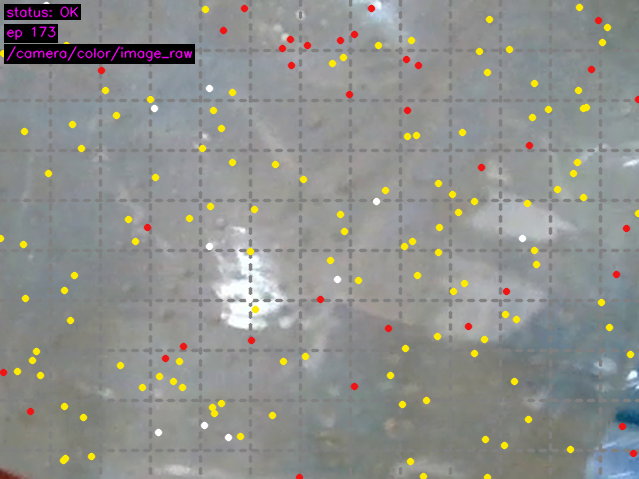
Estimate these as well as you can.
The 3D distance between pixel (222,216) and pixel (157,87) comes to 3.4cm.
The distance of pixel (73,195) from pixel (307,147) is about 5.5cm.
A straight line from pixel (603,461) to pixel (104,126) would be 12.9cm long.
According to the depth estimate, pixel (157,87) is 16.1cm from the camera.
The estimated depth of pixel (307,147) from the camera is 16.9cm.
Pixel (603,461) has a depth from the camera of 15.3cm.
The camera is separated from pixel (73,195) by 14.9cm.
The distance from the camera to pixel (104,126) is 15.6cm.
